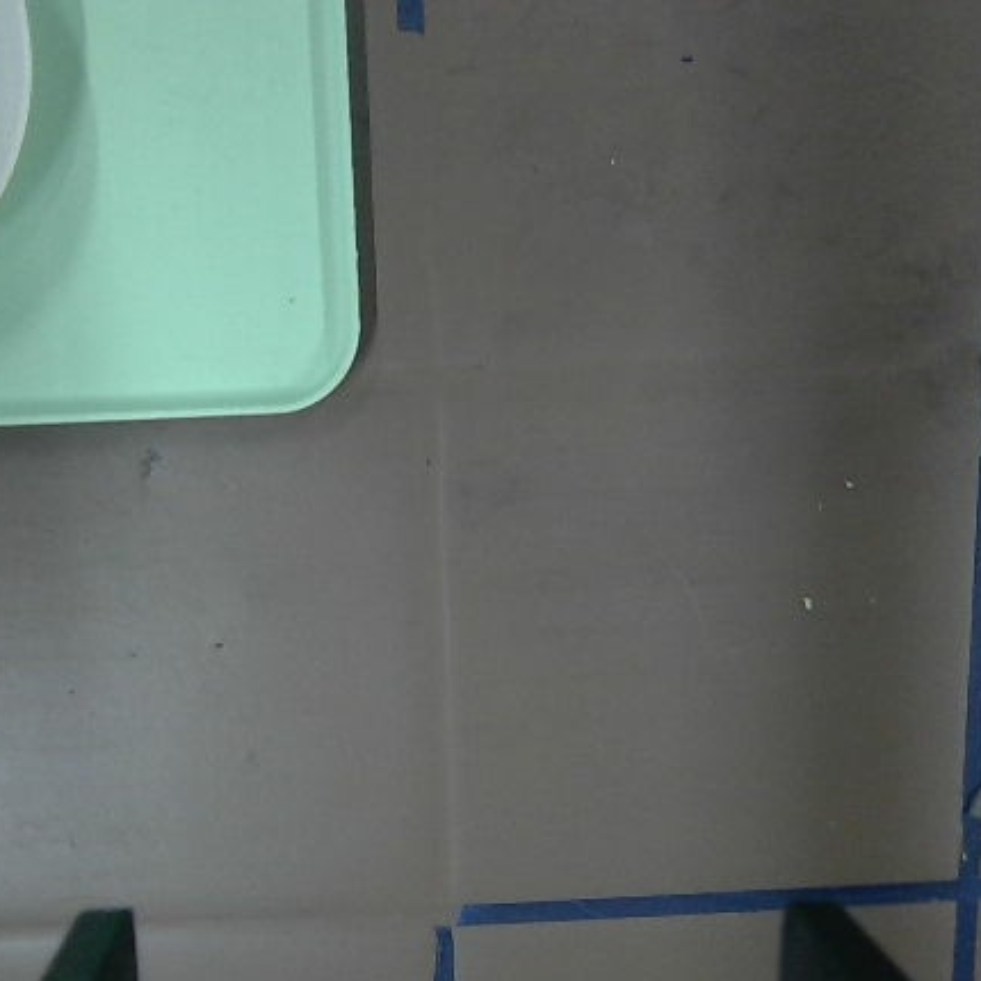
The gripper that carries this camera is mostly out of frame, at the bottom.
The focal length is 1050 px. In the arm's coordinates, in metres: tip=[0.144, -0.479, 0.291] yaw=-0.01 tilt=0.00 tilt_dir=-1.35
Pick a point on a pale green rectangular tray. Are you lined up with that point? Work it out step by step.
Pale green rectangular tray: pixel (165, 268)
Spot straight below the gripper: (405, 617)
Error right in the image ≈ -0.095 m
Error up in the image ≈ 0.147 m
Image right, in the arm's axes = (cos(yaw), sin(yaw)) = (cos(-0.01), sin(-0.01)) = (1.000, -0.010)
Image up, in the arm's axes = (-sin(yaw), cos(yaw)) = (0.010, 1.000)
Move = error right × image right + error up × image up = -0.095 × (1.000, -0.010) + 0.147 × (0.010, 1.000) = (-0.094, 0.148) m
Goal = tip + move = (0.144, -0.479) + (-0.094, 0.148) = (0.050, -0.331) m
Distance to move = √((-0.094)² + 0.148²) = 0.175 m
Lined up (within 0.02 m)? 0.175 ≥ 0.02, so no
